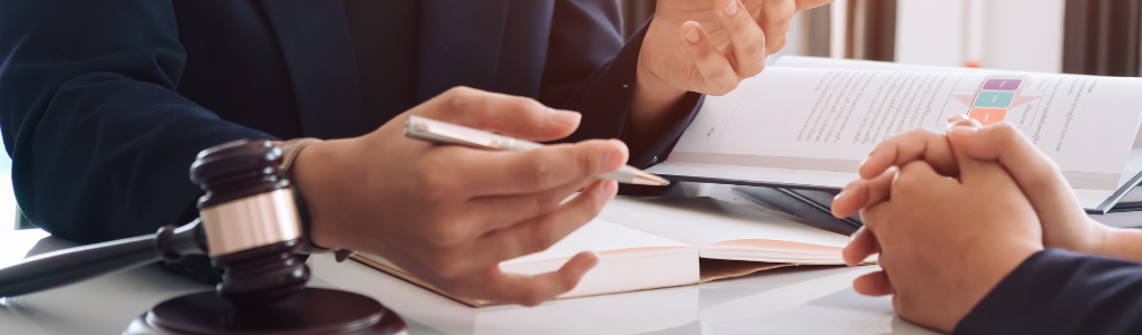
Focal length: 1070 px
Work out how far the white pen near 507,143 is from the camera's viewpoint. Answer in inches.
21.5 in.
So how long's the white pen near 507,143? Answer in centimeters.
13.3 cm.
